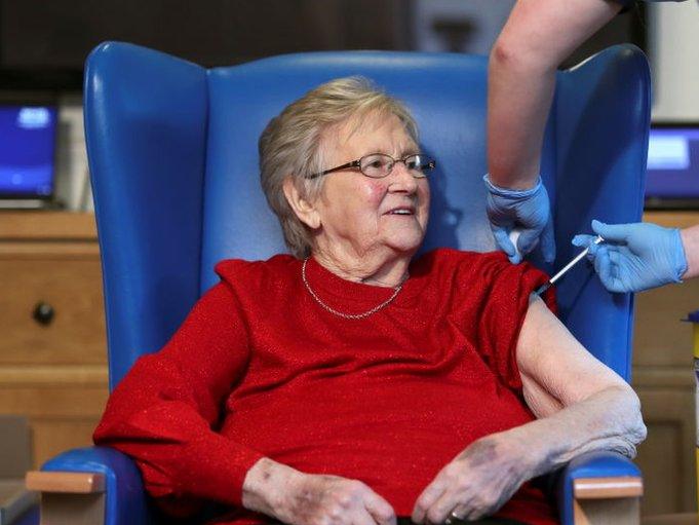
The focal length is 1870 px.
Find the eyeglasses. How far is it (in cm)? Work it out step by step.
Pixel: (384, 165)
Endpoints: (306, 176), (434, 162)
Apparent size = √((434 - 306)² + (176 - 162)²) = 129 px
Physical size ≈ 15.4 cm
Depth = focal length · physical size / apparent size = 1870 · 15.4 / 129 = 223.2 cm
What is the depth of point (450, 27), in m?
3.11
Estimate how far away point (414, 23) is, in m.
3.11
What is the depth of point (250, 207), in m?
2.36
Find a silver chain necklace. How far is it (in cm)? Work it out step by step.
Pixel: (347, 314)
Endpoints: (306, 290), (388, 304)
Apparent size = √((388 - 306)² + (304 - 290)²) = 83 px
Physical size ≈ 10.0 cm
Depth = focal length · physical size / apparent size = 1870 · 10.0 / 83 = 225.3 cm
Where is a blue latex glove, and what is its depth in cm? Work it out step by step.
Pixel: (635, 255)
Endpoints: (571, 241), (688, 263)
Apparent size = √((688 - 571)² + (263 - 241)²) = 119 px
Physical size ≈ 14.0 cm
Depth = focal length · physical size / apparent size = 1870 · 14.0 / 119 = 220.0 cm
